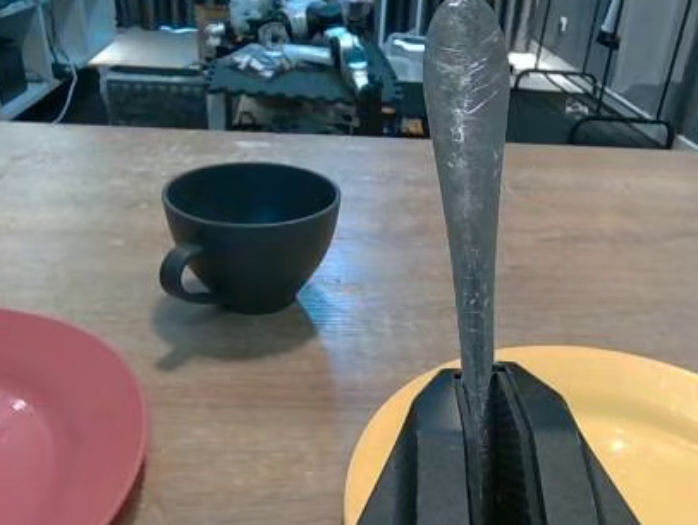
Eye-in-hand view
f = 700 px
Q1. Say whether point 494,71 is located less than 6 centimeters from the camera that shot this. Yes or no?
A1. no

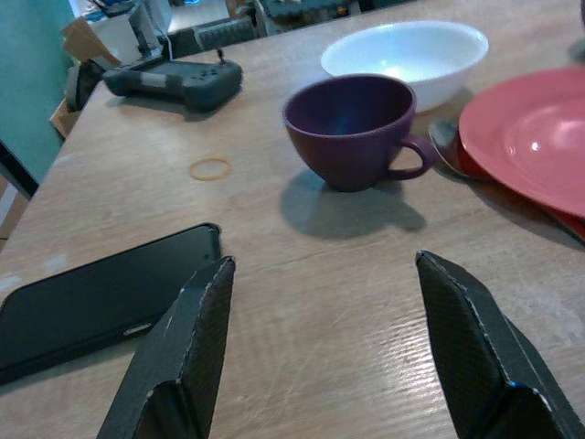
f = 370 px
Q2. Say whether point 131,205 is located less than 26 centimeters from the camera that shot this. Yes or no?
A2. no

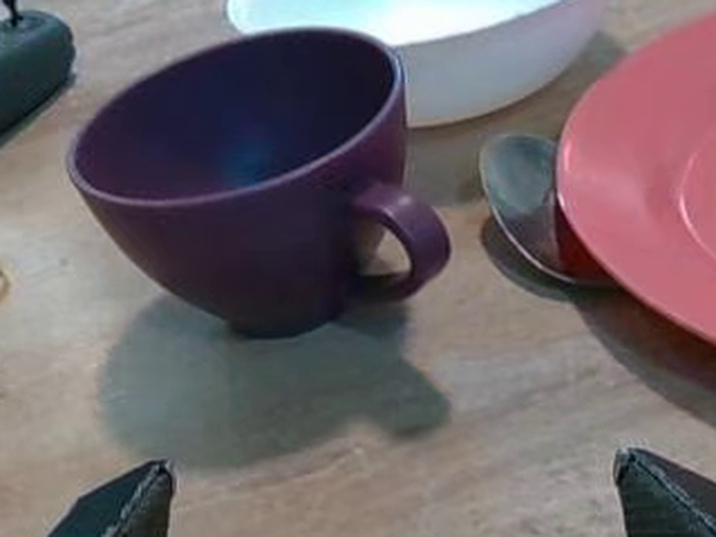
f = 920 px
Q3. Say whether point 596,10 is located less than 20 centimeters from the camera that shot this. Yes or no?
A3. no

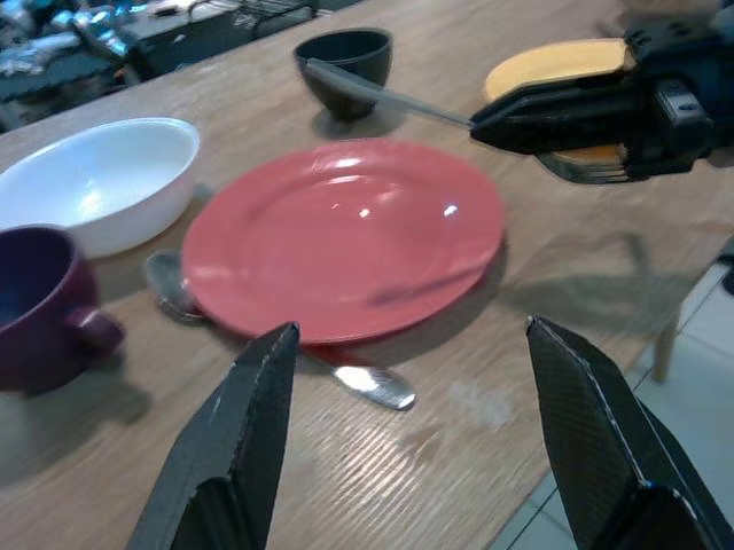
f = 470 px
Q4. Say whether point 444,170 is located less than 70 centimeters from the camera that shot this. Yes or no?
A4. yes

